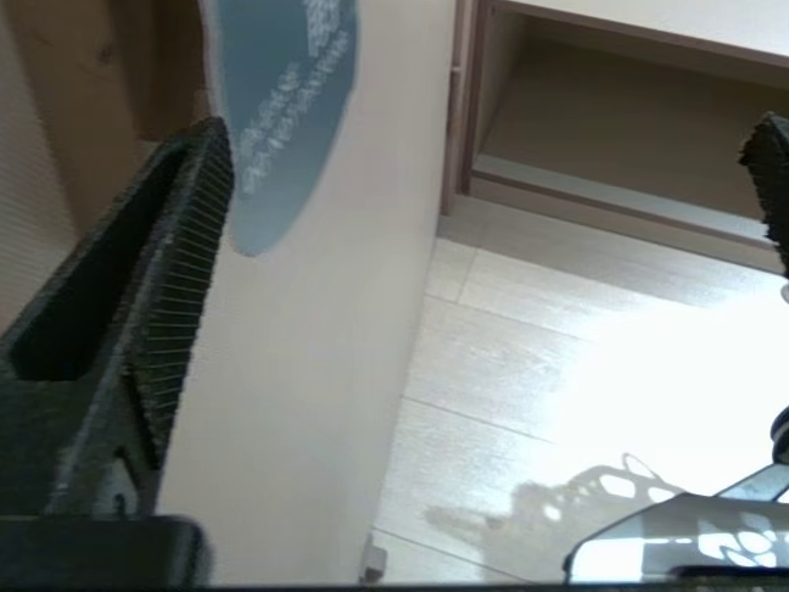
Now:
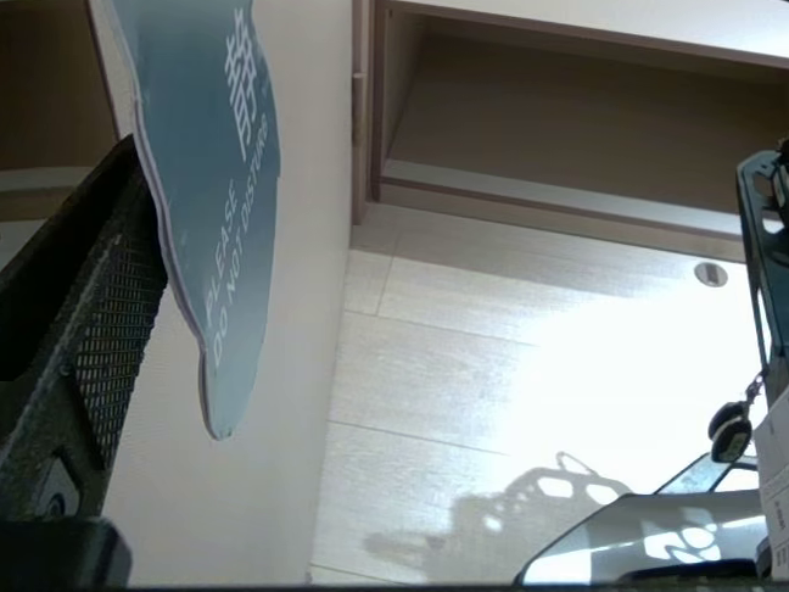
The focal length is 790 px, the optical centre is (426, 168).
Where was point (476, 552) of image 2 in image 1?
[533, 537]
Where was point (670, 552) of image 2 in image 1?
[724, 552]
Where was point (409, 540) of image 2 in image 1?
[469, 517]
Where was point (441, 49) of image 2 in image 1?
[540, 52]
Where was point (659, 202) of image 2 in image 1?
[749, 219]
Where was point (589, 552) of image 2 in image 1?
[642, 542]
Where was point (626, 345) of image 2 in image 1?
[702, 356]
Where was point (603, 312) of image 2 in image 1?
[681, 322]
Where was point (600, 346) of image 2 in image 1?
[676, 355]
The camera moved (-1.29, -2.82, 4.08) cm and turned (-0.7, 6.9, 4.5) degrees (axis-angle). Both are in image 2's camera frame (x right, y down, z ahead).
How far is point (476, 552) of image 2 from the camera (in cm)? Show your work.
Same point in image 1: (533, 537)
Lens distortion: small
Without the rotation = (533, 537) rotated by (0.7, -6.9, -4.5) degrees = (465, 516)
Disparity in y = 516 − 552 = -36 px
Pixels from centre = 516 − 168 = 348 px
Depth = (focal length × move down − pixels from centre × move ahead) ÷ disparity = (790 × (-2.82) − 348 × 4.08) ÷ (-36) = (-2227.8 − 1419.84) ÷ (-36) = -3647.64 ÷ (-36) = 101.3 cm
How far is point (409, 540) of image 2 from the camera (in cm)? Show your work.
Same point in image 1: (469, 517)
Lens distortion: small
Without the rotation = (469, 517) rotated by (0.7, -6.9, -4.5) degrees = (401, 504)
Disparity in y = 504 − 540 = -36 px
Pixels from centre = 504 − 168 = 336 px
Depth = (focal length × move down − pixels from centre × move ahead) ÷ disparity = (790 × (-2.82) − 336 × 4.08) ÷ (-36) = (-2227.8 − 1370.88) ÷ (-36) = -3598.68 ÷ (-36) = 100.0 cm
